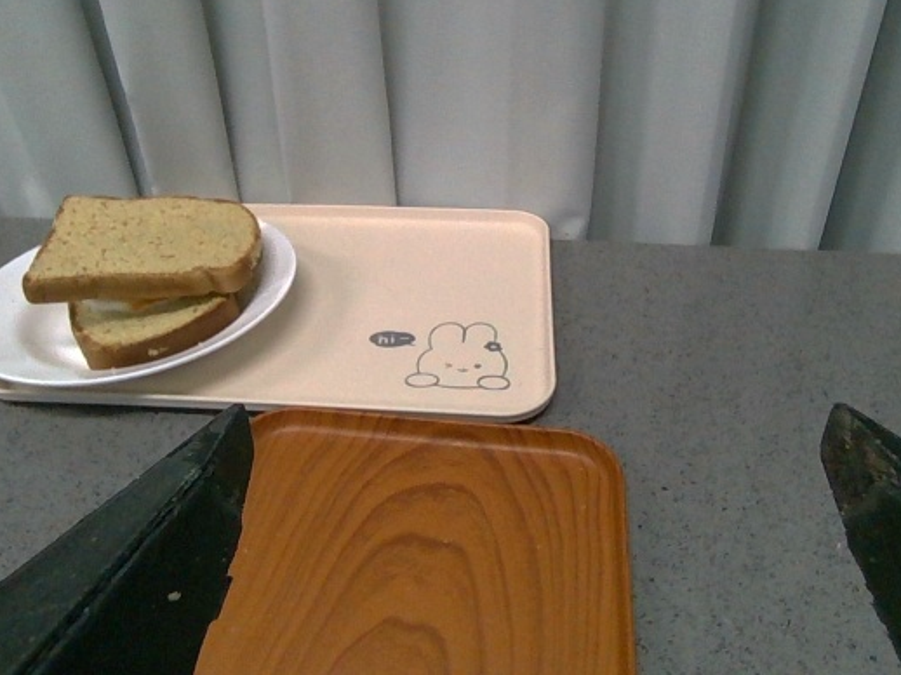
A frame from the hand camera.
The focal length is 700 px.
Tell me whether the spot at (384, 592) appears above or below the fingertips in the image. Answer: Below
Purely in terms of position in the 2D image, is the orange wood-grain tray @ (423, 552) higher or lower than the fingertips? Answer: Lower
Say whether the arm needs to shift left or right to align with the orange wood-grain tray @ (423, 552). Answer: Left
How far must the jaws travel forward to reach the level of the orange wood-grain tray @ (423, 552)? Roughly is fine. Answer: About 15 cm
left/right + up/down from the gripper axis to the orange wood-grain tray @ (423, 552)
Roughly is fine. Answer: 3 cm to the left, then 23 cm down
